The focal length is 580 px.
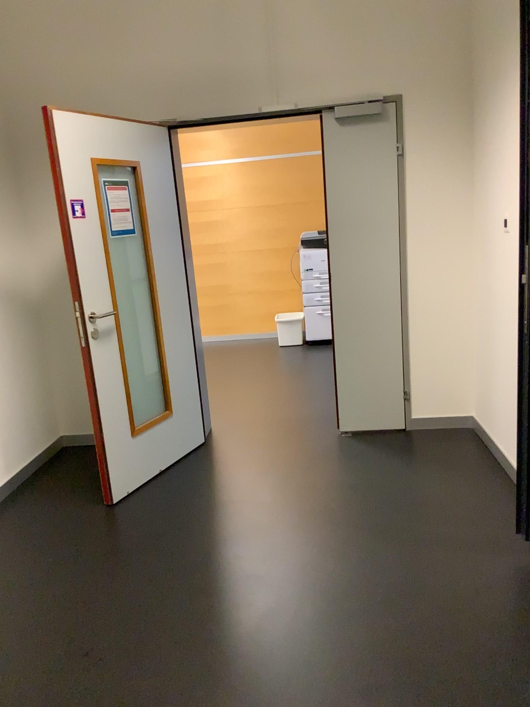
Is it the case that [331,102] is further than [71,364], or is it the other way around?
[71,364]

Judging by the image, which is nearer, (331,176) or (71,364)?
(331,176)

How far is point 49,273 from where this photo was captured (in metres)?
3.75

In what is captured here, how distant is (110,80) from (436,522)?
3064mm

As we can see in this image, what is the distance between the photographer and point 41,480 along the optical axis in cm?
348

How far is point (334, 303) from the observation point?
147 inches

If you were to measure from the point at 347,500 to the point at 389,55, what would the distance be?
2.49 meters

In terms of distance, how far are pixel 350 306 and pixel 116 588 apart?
214cm

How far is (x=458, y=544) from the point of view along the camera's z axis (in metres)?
2.42

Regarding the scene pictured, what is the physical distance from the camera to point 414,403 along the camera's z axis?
3.83 metres

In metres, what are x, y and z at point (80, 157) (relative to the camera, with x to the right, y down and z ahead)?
(-0.90, -0.92, 2.86)

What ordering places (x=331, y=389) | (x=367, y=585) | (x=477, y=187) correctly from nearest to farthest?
(x=367, y=585) < (x=477, y=187) < (x=331, y=389)

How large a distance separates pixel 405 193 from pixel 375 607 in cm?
238

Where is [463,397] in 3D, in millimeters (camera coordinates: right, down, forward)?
(1274, 331, 3723)

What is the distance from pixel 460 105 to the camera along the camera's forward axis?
339 cm

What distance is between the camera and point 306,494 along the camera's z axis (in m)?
3.03

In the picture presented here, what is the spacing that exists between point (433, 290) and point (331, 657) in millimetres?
2349

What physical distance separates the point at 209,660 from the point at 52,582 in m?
0.87

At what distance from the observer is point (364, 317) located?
368cm

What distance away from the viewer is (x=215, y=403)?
4.71 metres

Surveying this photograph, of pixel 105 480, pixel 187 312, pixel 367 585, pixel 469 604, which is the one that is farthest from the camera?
pixel 187 312

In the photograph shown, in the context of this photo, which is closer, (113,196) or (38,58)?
(113,196)

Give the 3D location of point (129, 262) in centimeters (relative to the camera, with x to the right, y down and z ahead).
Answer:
(-75, -46, 325)
